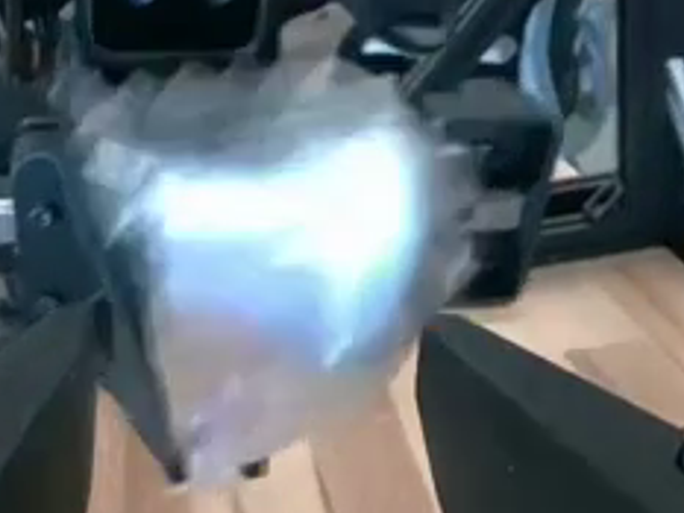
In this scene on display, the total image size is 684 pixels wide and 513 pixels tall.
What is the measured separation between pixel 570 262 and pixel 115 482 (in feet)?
0.960

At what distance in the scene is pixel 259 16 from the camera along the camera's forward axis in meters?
0.228

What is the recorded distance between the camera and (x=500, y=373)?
0.093m

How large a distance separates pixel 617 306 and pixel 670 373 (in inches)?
2.53

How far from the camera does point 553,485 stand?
3.23 inches

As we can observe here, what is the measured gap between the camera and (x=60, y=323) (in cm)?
9.9

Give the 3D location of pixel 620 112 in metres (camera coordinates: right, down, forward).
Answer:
(0.148, -0.079, 0.546)

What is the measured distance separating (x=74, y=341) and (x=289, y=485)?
345 millimetres

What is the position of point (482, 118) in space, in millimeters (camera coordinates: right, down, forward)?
(32, -33, 235)

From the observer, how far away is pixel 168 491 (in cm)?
42.6

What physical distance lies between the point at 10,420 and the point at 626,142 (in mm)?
515

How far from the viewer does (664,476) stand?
0.242 ft

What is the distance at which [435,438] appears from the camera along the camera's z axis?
106 millimetres

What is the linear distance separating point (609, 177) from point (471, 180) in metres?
0.366

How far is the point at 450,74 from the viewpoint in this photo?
521 millimetres

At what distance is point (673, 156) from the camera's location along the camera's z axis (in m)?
0.552

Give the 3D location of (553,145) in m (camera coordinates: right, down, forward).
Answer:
(0.050, -0.028, 0.243)
